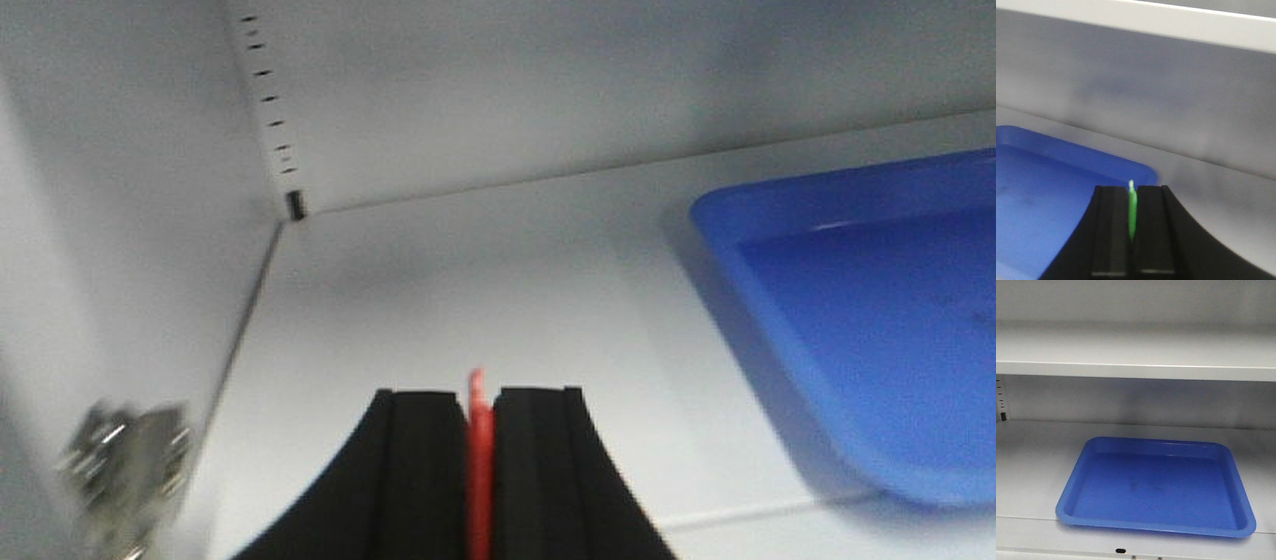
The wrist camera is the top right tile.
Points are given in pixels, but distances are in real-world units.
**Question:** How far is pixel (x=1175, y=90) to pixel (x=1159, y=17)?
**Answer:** Approx. 15.8 inches

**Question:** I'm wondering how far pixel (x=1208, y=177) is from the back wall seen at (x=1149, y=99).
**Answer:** Approx. 7.7 inches

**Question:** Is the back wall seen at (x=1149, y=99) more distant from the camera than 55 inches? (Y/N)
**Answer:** N

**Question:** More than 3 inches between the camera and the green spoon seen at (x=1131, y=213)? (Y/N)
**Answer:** Y

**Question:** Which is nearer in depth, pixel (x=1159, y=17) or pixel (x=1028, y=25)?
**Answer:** Pixel (x=1159, y=17)

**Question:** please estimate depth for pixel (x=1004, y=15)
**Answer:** Approx. 24.5 inches

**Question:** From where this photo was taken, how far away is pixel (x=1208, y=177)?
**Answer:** Approx. 21.4 inches

